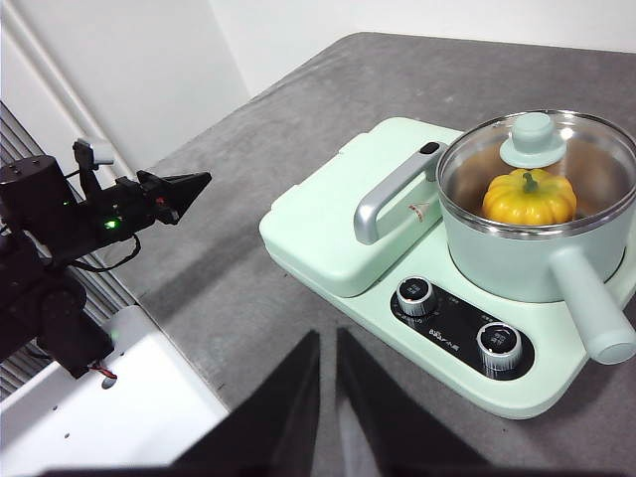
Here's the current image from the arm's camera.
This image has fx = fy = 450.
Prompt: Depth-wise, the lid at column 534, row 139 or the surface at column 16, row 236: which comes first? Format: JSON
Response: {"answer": "lid at column 534, row 139"}

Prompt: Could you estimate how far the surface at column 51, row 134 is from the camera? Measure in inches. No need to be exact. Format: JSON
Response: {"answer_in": 53}

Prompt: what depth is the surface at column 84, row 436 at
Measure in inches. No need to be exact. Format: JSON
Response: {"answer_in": 19}

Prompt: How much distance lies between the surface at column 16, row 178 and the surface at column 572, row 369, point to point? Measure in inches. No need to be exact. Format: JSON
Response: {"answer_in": 20}

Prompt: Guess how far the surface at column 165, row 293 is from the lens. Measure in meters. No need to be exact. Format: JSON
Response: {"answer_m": 0.62}

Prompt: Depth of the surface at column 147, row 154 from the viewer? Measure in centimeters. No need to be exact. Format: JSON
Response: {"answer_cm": 156}

